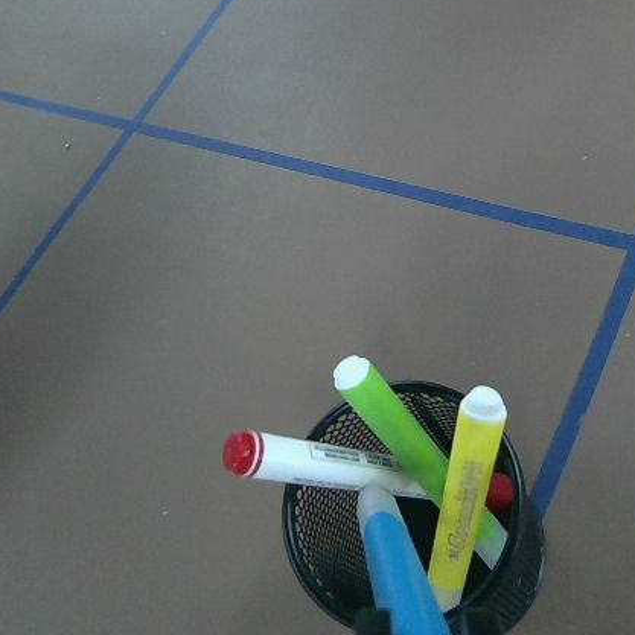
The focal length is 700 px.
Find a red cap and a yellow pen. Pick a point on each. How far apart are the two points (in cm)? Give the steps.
Red cap: at (245, 445), depth ≈ 23.0 cm
Yellow pen: at (481, 414), depth ≈ 21.9 cm
Difference across the image ≈ 7.6 cm
Depth difference = 23.0 - 21.9 = 1.1 cm
Straight-line distance = √(difference across the image² + depth difference²) = √(7.6² + 1.1²) = 7.7 cm
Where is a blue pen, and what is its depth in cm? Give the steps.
Position in the image: (401, 585)
Edge pixels: (370, 575), (418, 556)
Size in the image = √((418 - 370)² + (575 - 556)²) = 52 px
True size ≈ 1.4 cm
Depth = focal length · true size / size in the image = 700 · 1.4 / 52 = 18.8 cm
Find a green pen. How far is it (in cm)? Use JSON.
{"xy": [363, 387], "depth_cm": 24.5}
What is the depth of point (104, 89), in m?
0.611
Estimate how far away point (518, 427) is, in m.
0.348
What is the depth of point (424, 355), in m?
0.383
